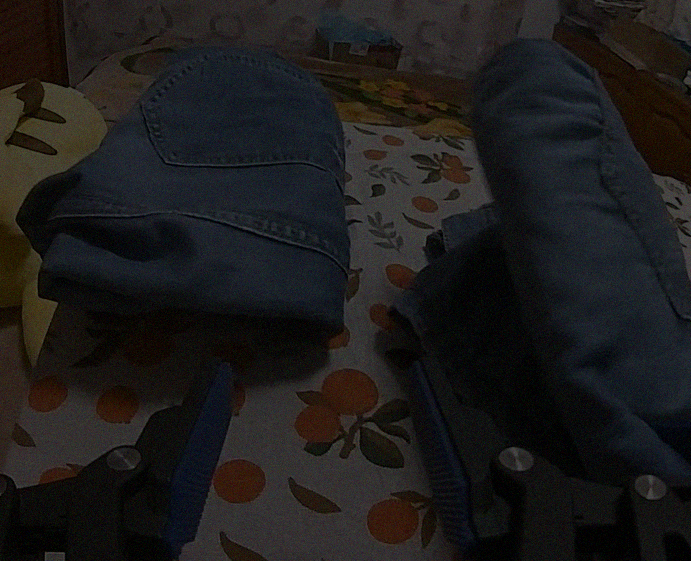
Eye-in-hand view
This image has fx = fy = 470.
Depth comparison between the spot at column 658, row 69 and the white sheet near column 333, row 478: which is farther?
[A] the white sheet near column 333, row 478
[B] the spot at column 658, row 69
B
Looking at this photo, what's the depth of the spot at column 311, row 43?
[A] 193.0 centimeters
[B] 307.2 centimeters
A
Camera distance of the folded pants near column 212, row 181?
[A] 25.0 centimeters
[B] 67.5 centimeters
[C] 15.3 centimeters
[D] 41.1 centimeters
A
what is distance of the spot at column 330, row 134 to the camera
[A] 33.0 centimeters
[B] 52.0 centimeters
A
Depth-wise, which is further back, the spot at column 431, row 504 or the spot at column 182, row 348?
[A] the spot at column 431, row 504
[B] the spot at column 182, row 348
B
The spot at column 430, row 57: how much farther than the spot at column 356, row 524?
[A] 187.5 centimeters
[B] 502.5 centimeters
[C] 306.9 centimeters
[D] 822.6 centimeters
A
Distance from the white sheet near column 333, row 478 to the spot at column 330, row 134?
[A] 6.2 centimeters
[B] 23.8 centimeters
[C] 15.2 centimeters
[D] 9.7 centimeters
B
